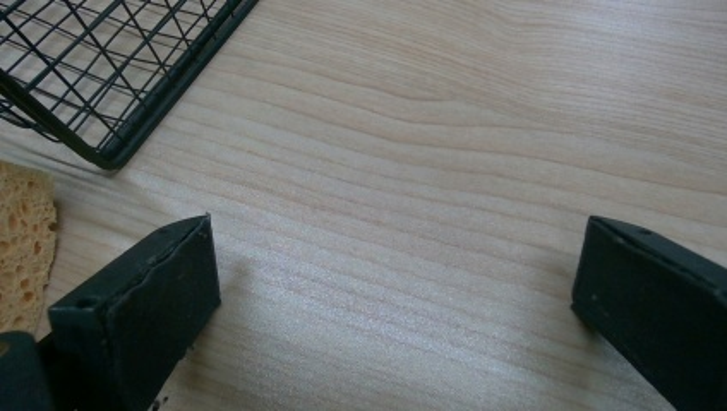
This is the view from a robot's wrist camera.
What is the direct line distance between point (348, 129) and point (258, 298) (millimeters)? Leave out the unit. 59
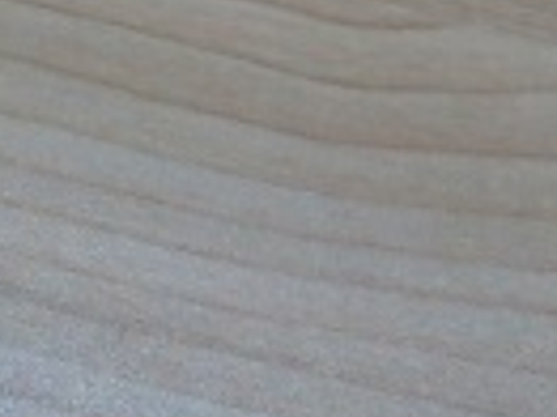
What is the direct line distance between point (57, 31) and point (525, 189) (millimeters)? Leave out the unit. 63
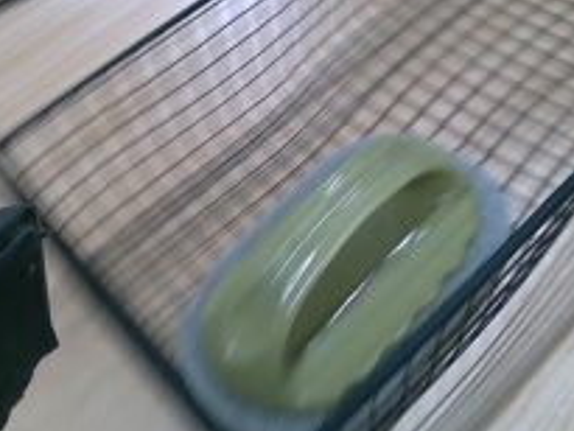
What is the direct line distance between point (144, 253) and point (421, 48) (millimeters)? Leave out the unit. 171
